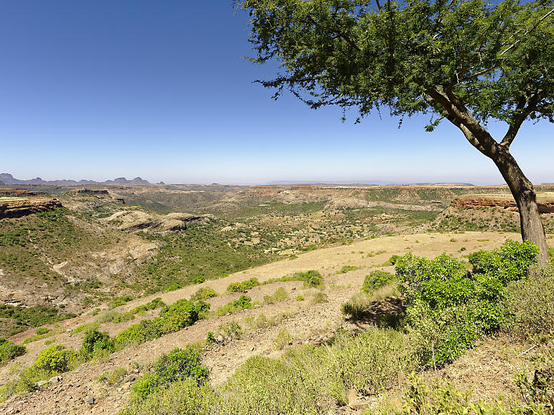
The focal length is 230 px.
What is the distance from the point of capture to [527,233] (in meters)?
6.66

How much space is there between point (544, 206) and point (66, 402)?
61932 millimetres

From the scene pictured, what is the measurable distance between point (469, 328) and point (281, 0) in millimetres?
7660

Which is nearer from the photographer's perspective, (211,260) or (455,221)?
(455,221)

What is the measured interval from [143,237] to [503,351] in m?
80.3

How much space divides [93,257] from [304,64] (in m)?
61.3

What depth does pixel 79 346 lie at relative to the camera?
1247 cm

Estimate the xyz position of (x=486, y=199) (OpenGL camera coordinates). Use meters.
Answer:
(45.53, 1.67, -47.61)

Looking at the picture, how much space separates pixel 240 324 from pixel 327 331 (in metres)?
4.14

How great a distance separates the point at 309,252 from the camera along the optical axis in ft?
122

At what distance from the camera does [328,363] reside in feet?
13.6

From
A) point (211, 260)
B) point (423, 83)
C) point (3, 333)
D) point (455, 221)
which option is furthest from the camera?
point (211, 260)

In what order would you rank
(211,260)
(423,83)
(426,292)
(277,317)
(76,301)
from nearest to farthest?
(423,83)
(426,292)
(277,317)
(76,301)
(211,260)

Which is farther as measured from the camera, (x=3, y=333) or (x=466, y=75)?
(x=3, y=333)

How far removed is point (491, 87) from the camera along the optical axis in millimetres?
5385

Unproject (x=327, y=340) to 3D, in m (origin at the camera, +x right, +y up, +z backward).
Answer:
(1.53, -3.99, -6.70)

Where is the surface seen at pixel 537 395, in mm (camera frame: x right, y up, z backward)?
(2684, -1934, -2230)

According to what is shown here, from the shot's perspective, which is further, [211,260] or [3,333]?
[211,260]

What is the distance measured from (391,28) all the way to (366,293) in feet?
32.4

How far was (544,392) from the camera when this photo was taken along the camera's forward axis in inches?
85.4

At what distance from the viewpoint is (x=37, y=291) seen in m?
37.8

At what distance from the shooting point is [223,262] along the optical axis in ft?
189

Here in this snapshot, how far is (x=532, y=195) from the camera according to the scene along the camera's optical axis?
6.36m
